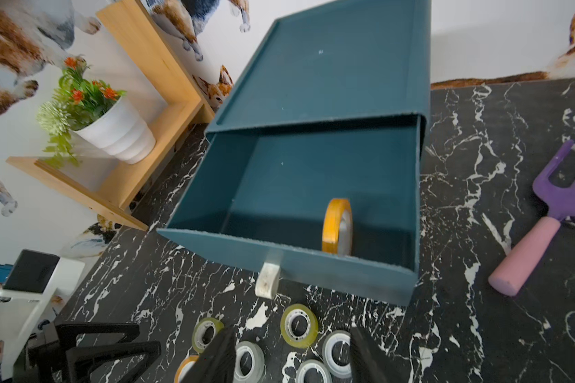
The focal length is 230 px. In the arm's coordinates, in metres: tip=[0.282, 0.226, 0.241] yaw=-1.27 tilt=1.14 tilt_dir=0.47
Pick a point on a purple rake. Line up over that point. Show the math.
Purple rake: pixel (526, 259)
Where the gripper would land: (361, 374)
Error right in the image ≈ 0.196 m
Error up in the image ≈ 0.094 m
Image right, in the arm's axes = (cos(yaw), sin(yaw)) = (cos(-1.27), sin(-1.27)) = (0.296, -0.955)
Image up, in the arm's axes = (-sin(yaw), cos(yaw)) = (0.955, 0.296)
Move = error right * image right + error up * image up = 0.196 * (0.296, -0.955) + 0.094 * (0.955, 0.296) = (0.148, -0.159) m
Goal = tip + move = (0.282, 0.226) + (0.148, -0.159) = (0.430, 0.067) m
Distance to move = sqrt(0.148^2 + (-0.159)^2) = 0.217 m
Lined up before moving (within 0.02 m)? 0.217 >= 0.02, so no
